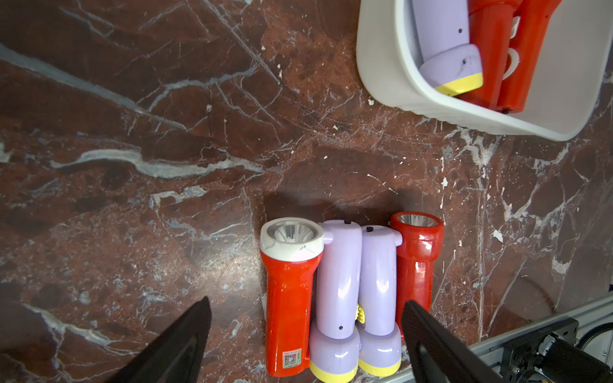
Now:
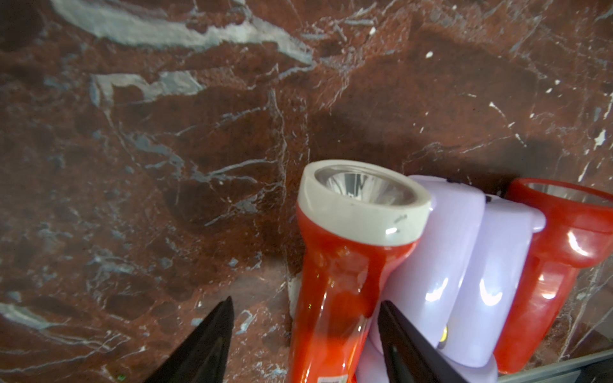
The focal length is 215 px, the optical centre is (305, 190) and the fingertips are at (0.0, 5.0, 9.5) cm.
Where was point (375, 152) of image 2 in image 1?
[304, 210]
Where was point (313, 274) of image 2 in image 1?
[271, 284]
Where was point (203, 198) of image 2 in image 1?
[207, 249]
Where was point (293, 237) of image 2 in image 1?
[261, 266]
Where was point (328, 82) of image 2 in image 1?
[272, 178]
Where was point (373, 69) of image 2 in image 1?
[295, 169]
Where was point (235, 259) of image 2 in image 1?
[226, 285]
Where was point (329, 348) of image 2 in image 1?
[285, 331]
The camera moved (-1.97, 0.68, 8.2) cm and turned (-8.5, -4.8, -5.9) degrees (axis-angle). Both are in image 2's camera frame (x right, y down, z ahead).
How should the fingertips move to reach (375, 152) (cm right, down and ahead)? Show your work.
In image 1: (304, 210)
Lens distortion: small
Without the rotation = (304, 210) rotated by (8.5, 4.8, 5.9) degrees = (322, 179)
Parallax in x = 322 - 375 = -53 px
Pixels from centre = 322 - 305 = 17 px
Depth = (focal length × move right - pixels from centre × move ahead) / parallax = (215 × (-1.97) - 17 × 8.2) / (-53) = (-423.55 - 139.4) / (-53) = -562.95 / (-53) = 10.6 cm
Right of the camera ≈ 3.5 cm
Down from the camera ≈ -1.7 cm
From the fingertips = (right, down, depth) - fingertips = (3.5, -1.7, 10.6) - (0.0, 5.0, 9.5) = (3.5, -6.7, 1.1) cm
Between the fingers? no
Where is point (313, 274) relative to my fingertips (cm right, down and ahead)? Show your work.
In image 1: (271, 284)
Lens distortion: small
Without the rotation = (271, 284) rotated by (8.5, 4.8, 5.9) degrees = (283, 245)
Parallax in x = 283 - 313 = -30 px
Pixels from centre = 283 - 305 = -22 px
Depth = (focal length × move right - pixels from centre × move ahead) / parallax = (215 × (-1.97) - (-22) × 8.2) / (-30) = (-423.55 - (-180.4)) / (-30) = -243.15 / (-30) = 8.1 cm
Right of the camera ≈ 0.3 cm
Down from the camera ≈ 3.0 cm
From the fingertips = (right, down, depth) - fingertips = (0.3, 3.0, 8.1) - (0.0, 5.0, 9.5) = (0.3, -2.0, -1.4) cm
Between the fingers? no
